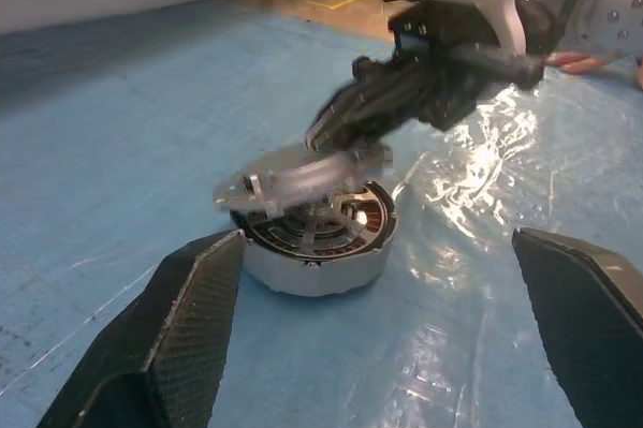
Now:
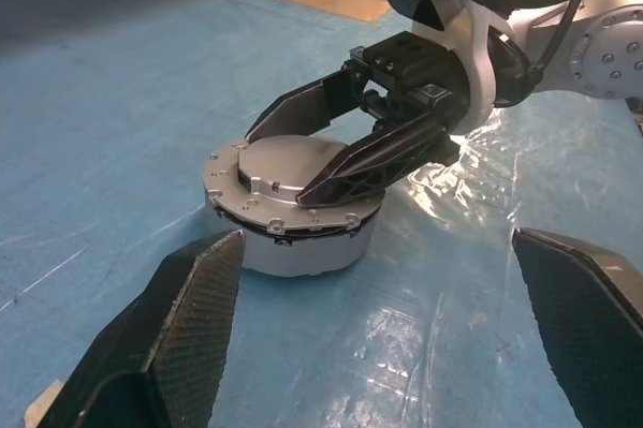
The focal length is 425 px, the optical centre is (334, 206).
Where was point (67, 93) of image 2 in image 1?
[122, 121]
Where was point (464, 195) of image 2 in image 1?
[501, 215]
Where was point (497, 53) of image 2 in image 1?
moved
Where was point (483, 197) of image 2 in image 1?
[521, 217]
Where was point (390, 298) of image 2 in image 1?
[434, 317]
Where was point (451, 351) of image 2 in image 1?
[497, 369]
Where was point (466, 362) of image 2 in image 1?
[513, 380]
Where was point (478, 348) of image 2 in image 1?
[523, 366]
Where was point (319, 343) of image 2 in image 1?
[370, 360]
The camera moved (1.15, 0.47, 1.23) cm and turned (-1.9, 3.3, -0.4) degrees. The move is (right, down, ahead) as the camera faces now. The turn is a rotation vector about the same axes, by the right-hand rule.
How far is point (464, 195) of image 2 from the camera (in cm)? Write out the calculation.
In image 1: (501, 215)
Lens distortion: small
Without the rotation = (501, 215) rotated by (1.9, -3.3, 0.4) degrees = (473, 202)
Disparity in x = 473 - 464 = 9 px, too small to triangulate
Depth by eye ≈ 29.2 cm
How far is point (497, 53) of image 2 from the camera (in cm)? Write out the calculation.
In image 1: it moved, so can't triangulate
Depth by eye ≈ 21.5 cm
